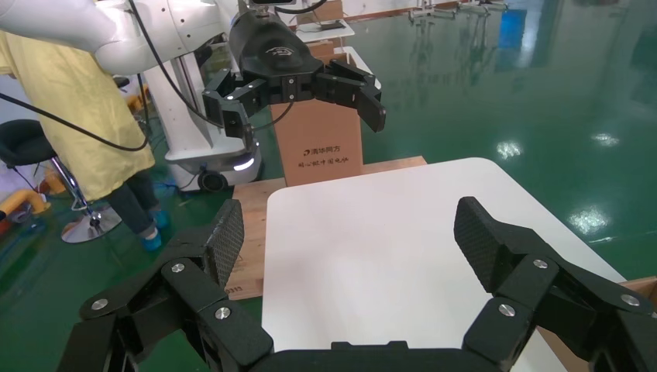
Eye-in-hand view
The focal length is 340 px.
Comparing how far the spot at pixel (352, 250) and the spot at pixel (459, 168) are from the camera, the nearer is the spot at pixel (352, 250).
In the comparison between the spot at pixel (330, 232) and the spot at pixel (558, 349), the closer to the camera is the spot at pixel (558, 349).
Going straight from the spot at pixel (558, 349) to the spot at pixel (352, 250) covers 33.4 cm.
